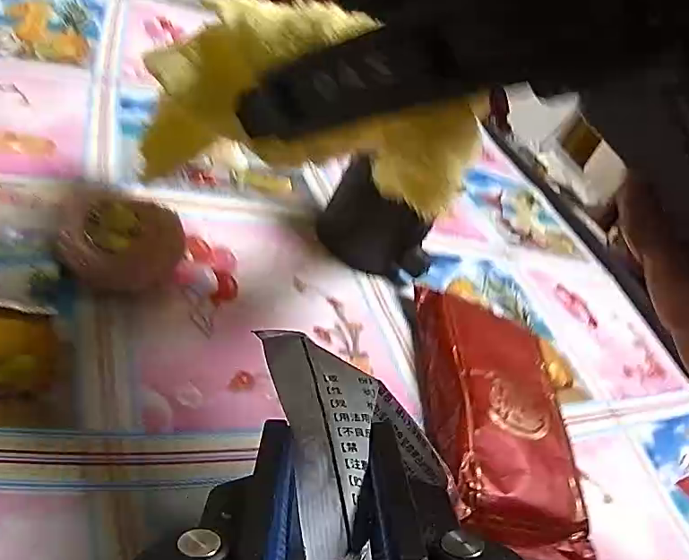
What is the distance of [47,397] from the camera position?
169 mm

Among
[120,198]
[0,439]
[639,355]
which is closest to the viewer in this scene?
[0,439]

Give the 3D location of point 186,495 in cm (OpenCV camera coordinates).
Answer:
(-5.2, 7.1, 16.7)

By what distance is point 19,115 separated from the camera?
28.4cm

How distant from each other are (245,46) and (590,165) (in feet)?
8.312

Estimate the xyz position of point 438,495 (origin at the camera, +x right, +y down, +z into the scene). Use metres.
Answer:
(0.017, 0.039, 0.094)

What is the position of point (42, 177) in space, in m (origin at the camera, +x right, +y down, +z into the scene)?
(-0.153, -0.054, 0.250)

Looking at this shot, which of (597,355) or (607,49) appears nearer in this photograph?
(607,49)

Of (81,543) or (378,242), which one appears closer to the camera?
(81,543)

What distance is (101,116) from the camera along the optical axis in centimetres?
31.8

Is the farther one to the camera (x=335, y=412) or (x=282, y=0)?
(x=282, y=0)

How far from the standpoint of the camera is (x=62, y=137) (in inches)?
11.13

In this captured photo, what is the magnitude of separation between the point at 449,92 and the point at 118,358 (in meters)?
0.157

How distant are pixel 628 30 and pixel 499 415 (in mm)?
184

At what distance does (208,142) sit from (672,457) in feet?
1.106

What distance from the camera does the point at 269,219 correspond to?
30.6cm

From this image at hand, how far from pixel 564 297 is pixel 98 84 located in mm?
380

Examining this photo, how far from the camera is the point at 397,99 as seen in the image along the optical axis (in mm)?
102

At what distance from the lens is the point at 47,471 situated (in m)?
0.149

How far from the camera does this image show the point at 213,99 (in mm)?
192

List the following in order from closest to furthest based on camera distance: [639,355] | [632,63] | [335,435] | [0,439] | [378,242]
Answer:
[632,63]
[335,435]
[0,439]
[378,242]
[639,355]

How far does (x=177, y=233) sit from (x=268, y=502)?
16.3cm

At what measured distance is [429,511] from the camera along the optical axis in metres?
0.089
